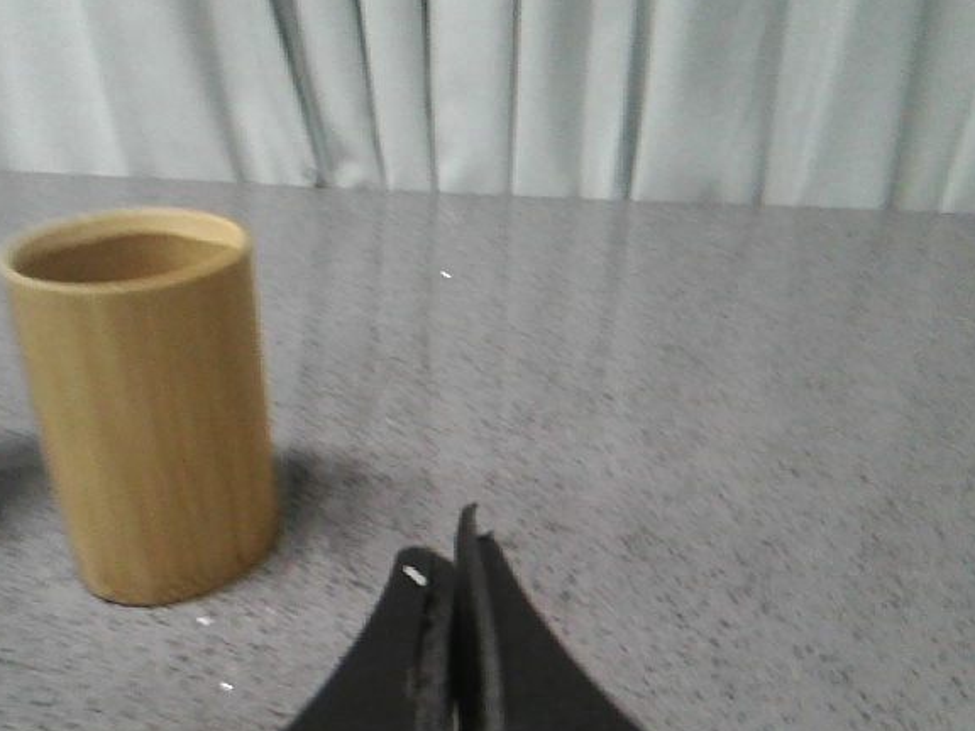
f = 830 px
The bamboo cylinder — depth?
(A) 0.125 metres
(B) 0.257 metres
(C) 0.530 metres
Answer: (B)
